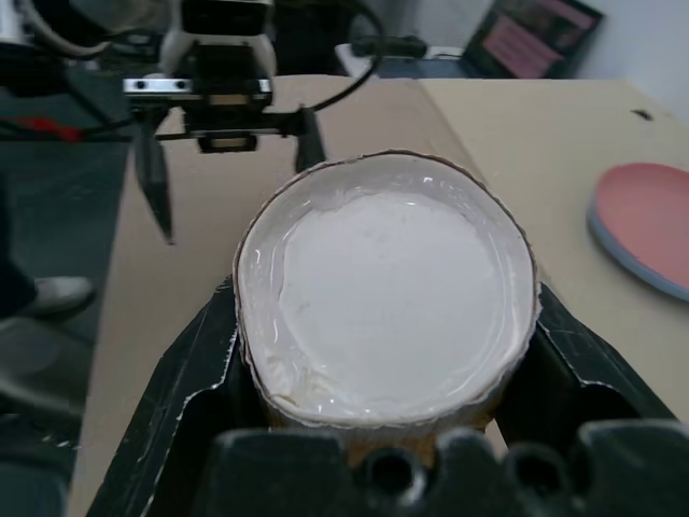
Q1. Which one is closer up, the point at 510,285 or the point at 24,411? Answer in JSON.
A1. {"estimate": "point at 510,285"}

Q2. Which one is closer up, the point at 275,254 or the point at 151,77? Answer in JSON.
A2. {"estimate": "point at 275,254"}

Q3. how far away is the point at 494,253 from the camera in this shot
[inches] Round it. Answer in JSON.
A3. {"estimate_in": 3}

